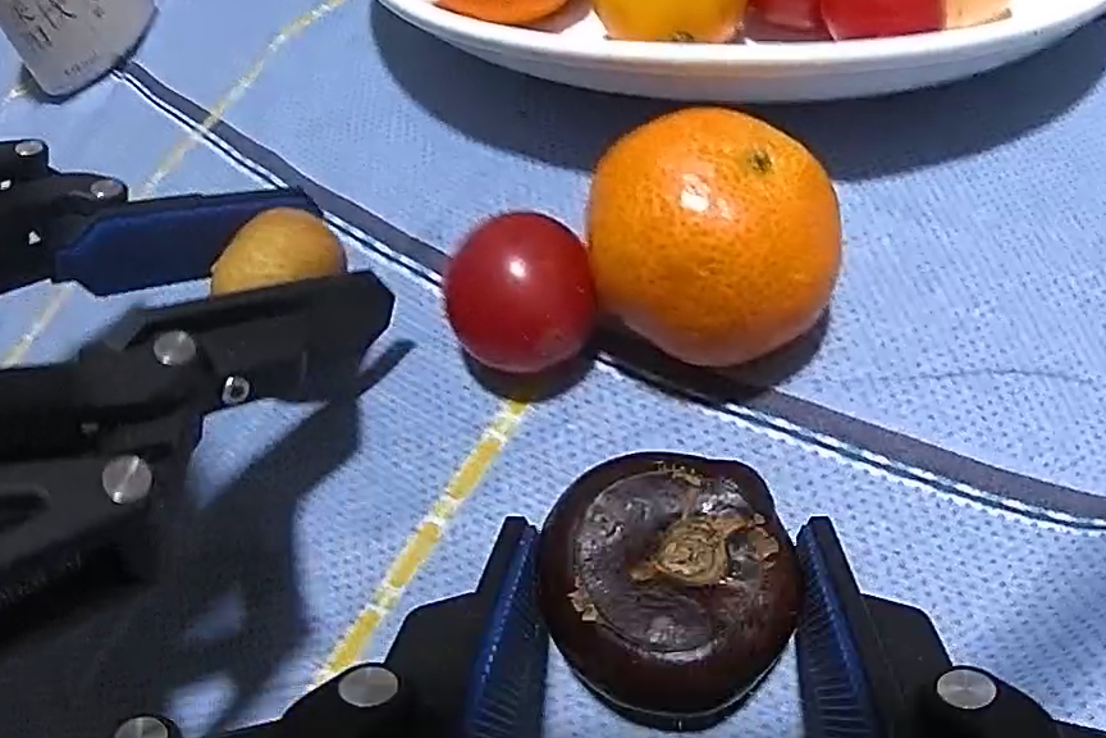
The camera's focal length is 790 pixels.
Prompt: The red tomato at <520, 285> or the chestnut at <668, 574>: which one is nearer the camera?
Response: The chestnut

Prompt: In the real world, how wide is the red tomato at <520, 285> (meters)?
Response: Roughly 0.027 meters

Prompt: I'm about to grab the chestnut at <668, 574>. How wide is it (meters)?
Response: Roughly 0.037 meters

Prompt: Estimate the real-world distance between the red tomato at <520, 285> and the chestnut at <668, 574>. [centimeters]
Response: Roughly 5.8 centimeters

